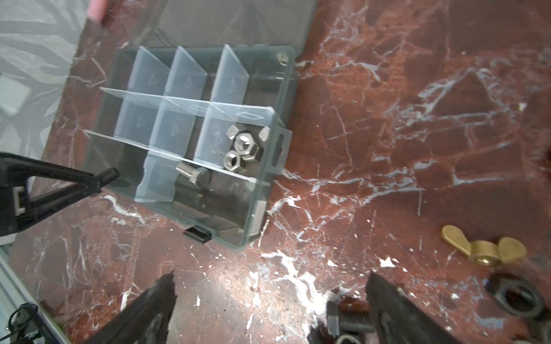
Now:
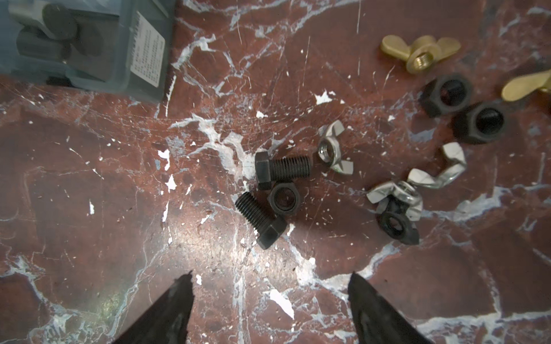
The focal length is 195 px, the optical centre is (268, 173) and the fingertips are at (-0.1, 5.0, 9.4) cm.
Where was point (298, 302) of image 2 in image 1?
out of view
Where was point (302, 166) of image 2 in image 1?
[367, 325]
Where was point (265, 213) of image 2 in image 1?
out of view
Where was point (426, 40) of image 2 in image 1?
[487, 247]
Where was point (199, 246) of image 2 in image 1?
out of view
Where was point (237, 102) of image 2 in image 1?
[313, 249]
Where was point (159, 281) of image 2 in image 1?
out of view
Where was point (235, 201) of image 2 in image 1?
[306, 334]
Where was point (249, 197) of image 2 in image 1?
[319, 337]
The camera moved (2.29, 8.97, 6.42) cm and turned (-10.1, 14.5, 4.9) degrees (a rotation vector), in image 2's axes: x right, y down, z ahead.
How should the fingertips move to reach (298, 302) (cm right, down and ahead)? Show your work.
Same point in image 1: out of view, so can't triangulate
Depth ≈ 16.0 cm
Right of the camera ≈ 2.5 cm
Down from the camera ≈ 9.9 cm
From the fingertips = (right, down, depth) − fingertips = (2.5, 9.9, 16.0) − (-0.1, 5.0, 9.4) = (2.6, 4.9, 6.6) cm
Between the fingers? no
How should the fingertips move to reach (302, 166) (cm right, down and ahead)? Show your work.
Same point in image 1: (367, 325)
Lens distortion: small, but non-square pixels can throw off triangulation
Depth ≈ 14.0 cm
Right of the camera = (x − centre x) × depth ÷ focal length = (302 − 268) × 14.0 ÷ 195 = 2.4 cm
Down from the camera = (y − centre y) × depth ÷ focal length = (166 − 173) × 14.0 ÷ 195 = -0.5 cm
From the fingertips = (right, down, depth) − fingertips = (2.4, -0.5, 14.0) − (-0.1, 5.0, 9.4) = (2.5, -5.5, 4.6) cm
Between the fingers? no
